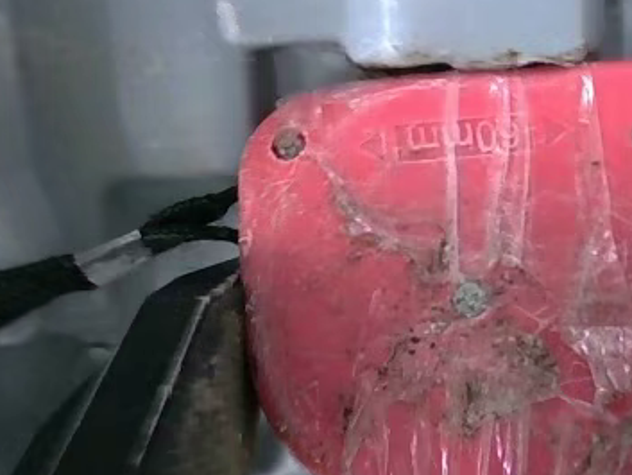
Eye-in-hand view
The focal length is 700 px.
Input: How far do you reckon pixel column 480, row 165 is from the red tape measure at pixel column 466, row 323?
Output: 1.9 cm
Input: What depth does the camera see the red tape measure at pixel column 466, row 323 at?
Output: 8.1 cm
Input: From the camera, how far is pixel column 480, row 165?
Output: 8.3 cm
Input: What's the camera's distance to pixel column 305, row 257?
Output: 8.5 cm
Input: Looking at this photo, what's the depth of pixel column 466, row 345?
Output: 8.1 cm
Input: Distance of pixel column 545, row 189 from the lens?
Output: 8.2 cm
